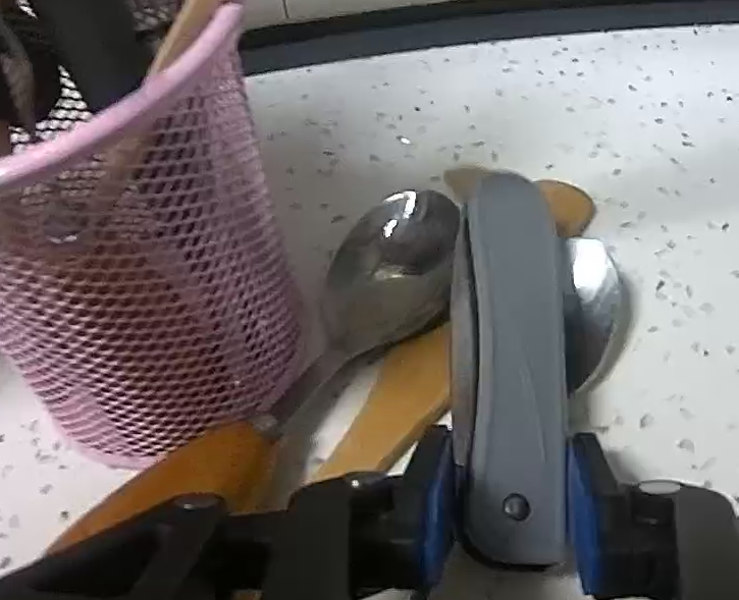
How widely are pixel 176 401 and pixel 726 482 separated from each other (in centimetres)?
12.9

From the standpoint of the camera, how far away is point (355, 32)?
0.960 feet

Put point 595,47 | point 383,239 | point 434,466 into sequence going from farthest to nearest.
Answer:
point 595,47 > point 383,239 > point 434,466

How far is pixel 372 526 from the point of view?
0.321 ft

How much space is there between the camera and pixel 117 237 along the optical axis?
0.138 meters

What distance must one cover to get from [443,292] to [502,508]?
75mm

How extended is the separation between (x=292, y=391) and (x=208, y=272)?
0.153ft

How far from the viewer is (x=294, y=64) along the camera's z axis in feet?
0.964

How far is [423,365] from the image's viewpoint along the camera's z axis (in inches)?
7.50

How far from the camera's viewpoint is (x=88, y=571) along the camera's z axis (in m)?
0.078

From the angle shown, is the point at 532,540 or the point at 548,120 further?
the point at 548,120

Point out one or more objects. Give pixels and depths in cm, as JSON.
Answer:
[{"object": "cup", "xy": [116, 235], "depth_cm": 13.8}, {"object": "grey handle", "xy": [511, 337], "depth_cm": 14.2}]

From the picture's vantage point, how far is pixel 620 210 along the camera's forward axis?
0.223m

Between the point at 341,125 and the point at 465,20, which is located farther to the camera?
the point at 465,20

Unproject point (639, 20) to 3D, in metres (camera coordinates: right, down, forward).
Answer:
(0.110, -0.118, 0.291)

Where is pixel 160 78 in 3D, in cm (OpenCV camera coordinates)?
(-3.6, -3.6, 12.2)

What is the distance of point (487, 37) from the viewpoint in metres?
0.293

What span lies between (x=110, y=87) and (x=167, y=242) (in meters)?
0.038
